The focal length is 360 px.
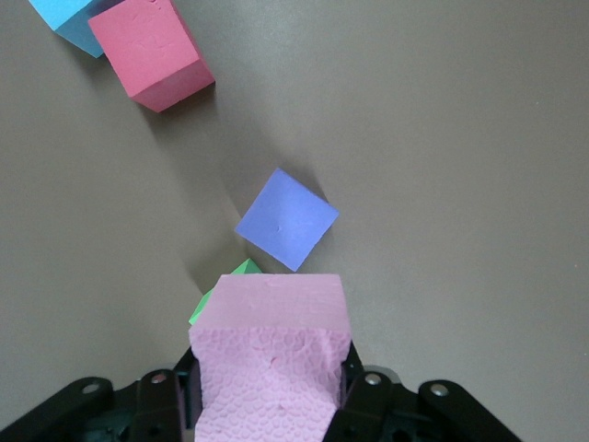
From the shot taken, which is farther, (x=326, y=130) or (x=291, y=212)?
(x=326, y=130)

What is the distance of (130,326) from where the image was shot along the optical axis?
0.348 metres

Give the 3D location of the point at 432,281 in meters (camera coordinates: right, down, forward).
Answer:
(0.135, 0.057, 0.357)

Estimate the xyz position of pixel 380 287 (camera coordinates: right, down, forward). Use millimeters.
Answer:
(83, 63, 355)

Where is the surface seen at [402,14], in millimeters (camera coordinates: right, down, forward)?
(94, -188, 317)

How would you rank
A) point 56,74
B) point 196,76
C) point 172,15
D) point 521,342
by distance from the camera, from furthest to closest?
point 521,342 → point 56,74 → point 196,76 → point 172,15

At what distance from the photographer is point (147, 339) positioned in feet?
1.153

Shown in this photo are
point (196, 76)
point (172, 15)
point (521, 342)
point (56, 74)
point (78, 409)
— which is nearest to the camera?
point (78, 409)

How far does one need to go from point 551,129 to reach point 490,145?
62 millimetres

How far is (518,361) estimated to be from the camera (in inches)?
14.74

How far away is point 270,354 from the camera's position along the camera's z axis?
116mm

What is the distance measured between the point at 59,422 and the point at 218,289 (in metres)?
0.066

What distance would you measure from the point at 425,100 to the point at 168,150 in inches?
9.48

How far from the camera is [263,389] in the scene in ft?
0.383

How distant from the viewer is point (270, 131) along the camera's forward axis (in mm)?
327

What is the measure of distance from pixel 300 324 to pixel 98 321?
30.7 cm

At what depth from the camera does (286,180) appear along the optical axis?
275 millimetres

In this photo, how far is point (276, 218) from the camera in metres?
0.279

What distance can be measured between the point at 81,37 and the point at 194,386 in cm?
29.0

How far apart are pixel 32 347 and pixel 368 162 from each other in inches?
14.66

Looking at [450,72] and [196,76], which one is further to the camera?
[450,72]

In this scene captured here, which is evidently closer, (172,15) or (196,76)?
(172,15)

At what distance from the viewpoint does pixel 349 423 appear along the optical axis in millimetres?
77
